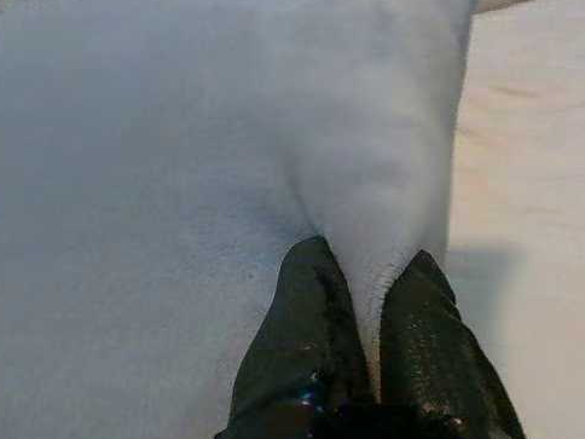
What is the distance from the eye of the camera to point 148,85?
0.137m

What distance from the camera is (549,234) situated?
0.402 m

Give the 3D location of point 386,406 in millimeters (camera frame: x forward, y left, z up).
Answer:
(61, -12, -23)

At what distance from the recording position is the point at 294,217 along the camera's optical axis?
0.104 metres

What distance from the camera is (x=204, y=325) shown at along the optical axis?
0.105m

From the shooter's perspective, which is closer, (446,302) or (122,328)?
(446,302)

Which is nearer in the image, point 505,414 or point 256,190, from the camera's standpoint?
point 505,414

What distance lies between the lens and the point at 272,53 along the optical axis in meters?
0.132

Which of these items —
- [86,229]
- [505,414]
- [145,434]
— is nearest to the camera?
[505,414]

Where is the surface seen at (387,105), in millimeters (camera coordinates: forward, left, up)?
(114, -22, 26)

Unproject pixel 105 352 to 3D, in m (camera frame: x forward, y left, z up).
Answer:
(0.106, 0.039, -0.028)

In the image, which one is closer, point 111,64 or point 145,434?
point 145,434

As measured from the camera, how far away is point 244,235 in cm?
10.9

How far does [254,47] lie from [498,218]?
36.2cm

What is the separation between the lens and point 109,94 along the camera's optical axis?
139 mm

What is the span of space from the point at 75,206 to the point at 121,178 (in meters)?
0.013

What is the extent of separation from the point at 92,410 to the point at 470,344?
0.077 metres

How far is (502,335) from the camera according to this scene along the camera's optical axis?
12.99 inches

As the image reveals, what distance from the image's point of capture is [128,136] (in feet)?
0.430

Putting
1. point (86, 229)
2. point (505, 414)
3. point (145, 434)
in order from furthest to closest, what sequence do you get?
point (86, 229), point (145, 434), point (505, 414)

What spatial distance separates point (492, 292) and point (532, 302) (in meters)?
0.029

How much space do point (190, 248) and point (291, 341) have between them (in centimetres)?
5.2

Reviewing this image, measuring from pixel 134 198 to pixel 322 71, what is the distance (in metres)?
0.056
